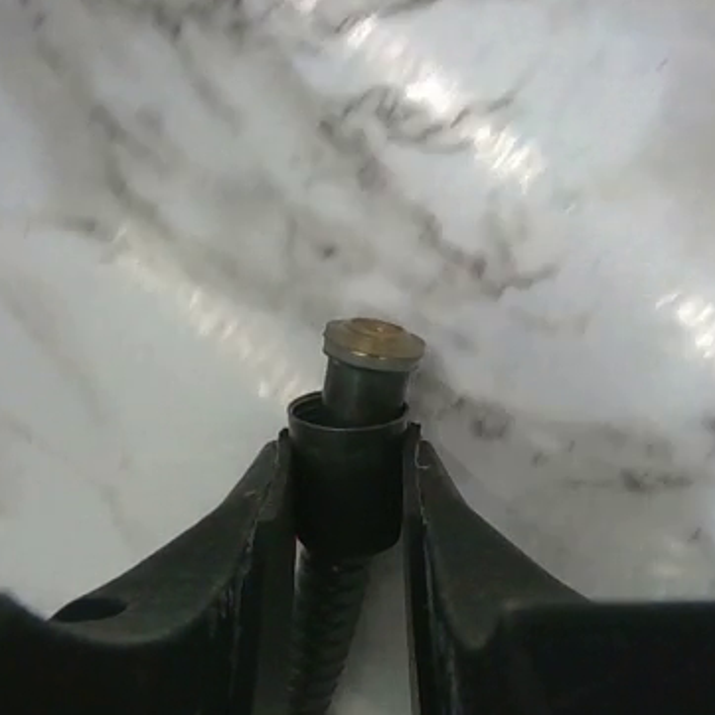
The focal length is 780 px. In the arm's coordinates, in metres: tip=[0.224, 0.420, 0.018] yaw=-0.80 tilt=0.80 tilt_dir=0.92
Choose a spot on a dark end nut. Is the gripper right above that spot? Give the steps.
Dark end nut: pixel (348, 478)
Spot straight below the gripper: (352, 464)
Error right in the picture ≈ 0.001 m
Error up in the picture ≈ 0.000 m
Picture right, in the arm's axes = (cos(yaw), sin(yaw)) = (cos(-0.80), sin(-0.80)) = (0.697, -0.717)
Picture up, in the arm's axes = (-sin(yaw), cos(yaw)) = (0.717, 0.697)
Move = error right · picture right + error up · picture up = 0.001 · (0.697, -0.717) + 0.000 · (0.717, 0.697) = (0.001, -0.001) m
Goal = tip + move = (0.224, 0.420) + (0.001, -0.001) = (0.225, 0.419) m
Length of the move = √(0.001² + (-0.001)²) = 0.001 m
Lined up (within 0.02 m)? 0.001 < 0.02, so yes
